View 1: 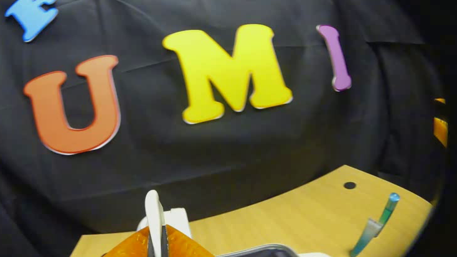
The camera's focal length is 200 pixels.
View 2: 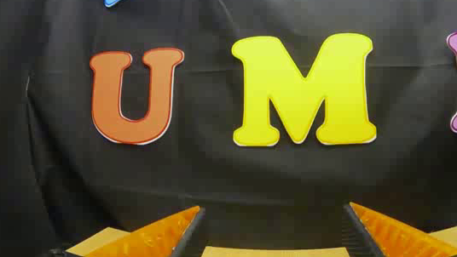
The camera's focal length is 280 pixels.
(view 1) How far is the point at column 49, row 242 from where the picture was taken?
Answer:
It's roughly 0.369 metres from the lens.
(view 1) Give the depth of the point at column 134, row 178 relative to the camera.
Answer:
About 0.492 metres.
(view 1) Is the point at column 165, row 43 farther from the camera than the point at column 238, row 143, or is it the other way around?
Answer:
That's the point at column 238, row 143.
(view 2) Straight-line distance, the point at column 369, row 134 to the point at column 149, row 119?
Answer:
Somewhere around 0.549 metres.
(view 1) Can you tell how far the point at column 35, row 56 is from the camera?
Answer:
It's roughly 0.329 metres from the lens.
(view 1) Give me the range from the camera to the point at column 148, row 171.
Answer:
Depth: 0.506 metres.
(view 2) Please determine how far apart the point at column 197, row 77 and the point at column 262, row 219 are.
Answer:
Best guess: 0.436 metres.
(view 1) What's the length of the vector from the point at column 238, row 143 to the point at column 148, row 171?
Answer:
~0.279 metres
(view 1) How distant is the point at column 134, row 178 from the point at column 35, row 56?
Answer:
My estimate is 0.517 metres.
